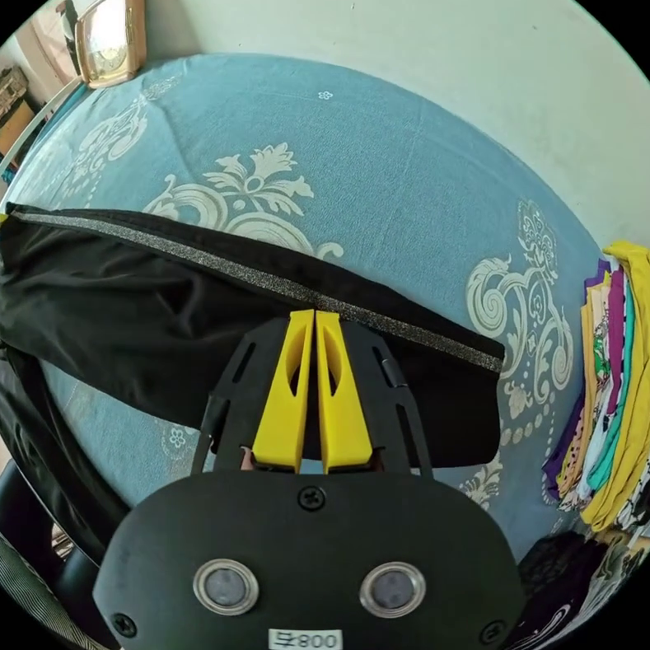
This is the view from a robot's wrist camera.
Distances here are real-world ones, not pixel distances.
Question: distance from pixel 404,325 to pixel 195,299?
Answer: Around 22 cm

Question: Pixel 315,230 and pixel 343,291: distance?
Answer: Around 8 cm

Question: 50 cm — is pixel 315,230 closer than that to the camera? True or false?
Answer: True

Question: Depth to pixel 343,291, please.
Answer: Around 23 cm

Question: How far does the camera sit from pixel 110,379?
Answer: Around 20 cm

